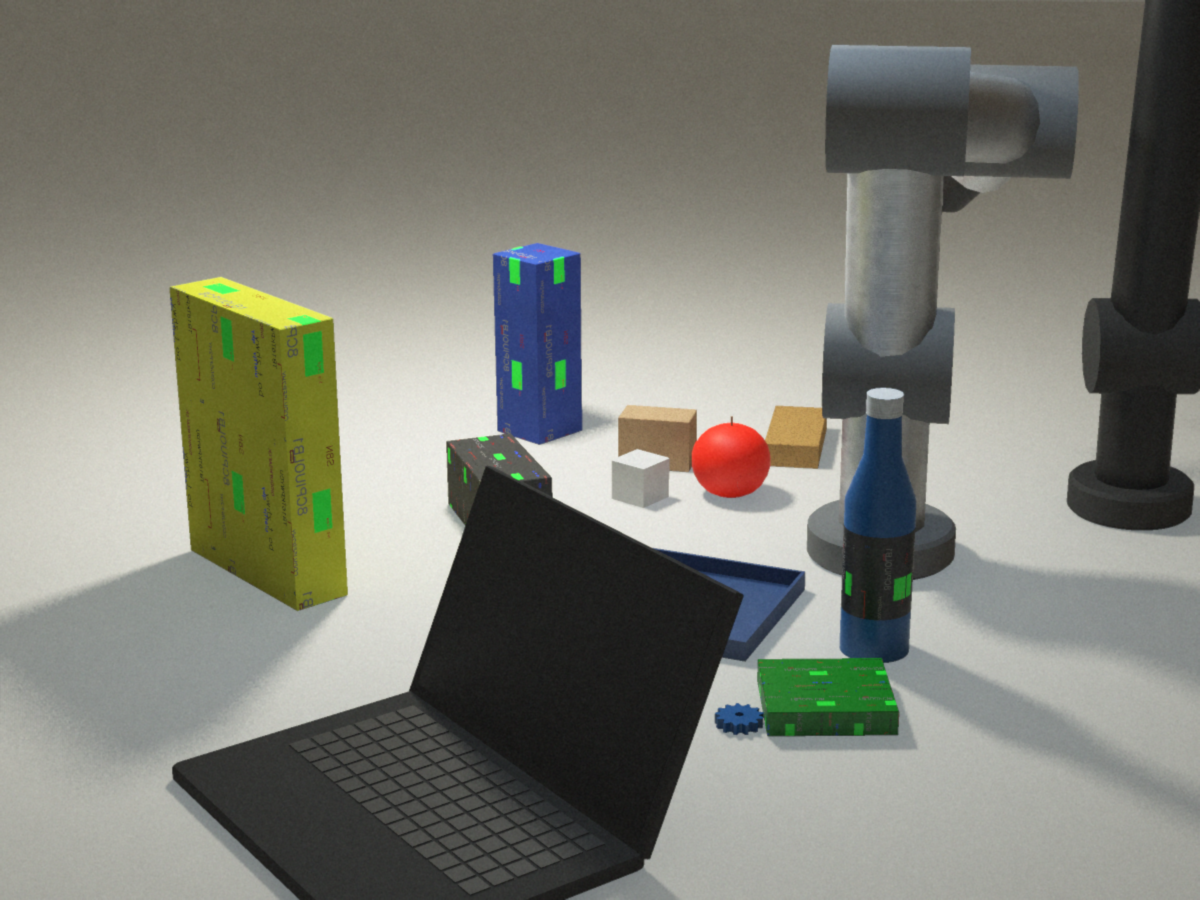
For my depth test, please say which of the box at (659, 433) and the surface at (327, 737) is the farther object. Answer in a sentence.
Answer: Between the box at (659, 433) and the surface at (327, 737), the object deeper in the scene is the box at (659, 433).
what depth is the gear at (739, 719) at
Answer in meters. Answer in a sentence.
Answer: The camera sees the gear at (739, 719) at a depth of 1.57 m.
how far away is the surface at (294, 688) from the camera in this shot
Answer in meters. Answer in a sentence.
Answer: The surface at (294, 688) has a depth from the camera of 1.64 m.
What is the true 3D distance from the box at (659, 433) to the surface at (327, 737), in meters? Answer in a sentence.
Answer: Between the box at (659, 433) and the surface at (327, 737), the distance is 0.69 m.
